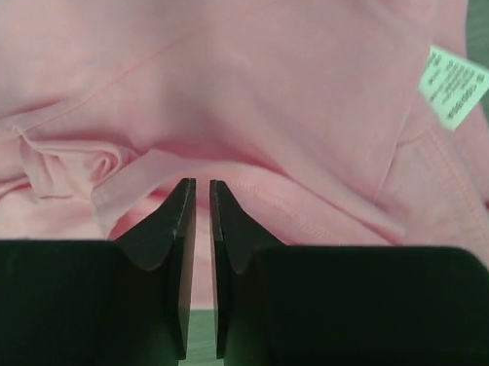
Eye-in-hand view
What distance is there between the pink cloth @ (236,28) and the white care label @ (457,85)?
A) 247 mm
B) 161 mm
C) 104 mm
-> C)
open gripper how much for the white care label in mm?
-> 28 mm
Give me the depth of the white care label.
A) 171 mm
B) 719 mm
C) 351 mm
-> A)
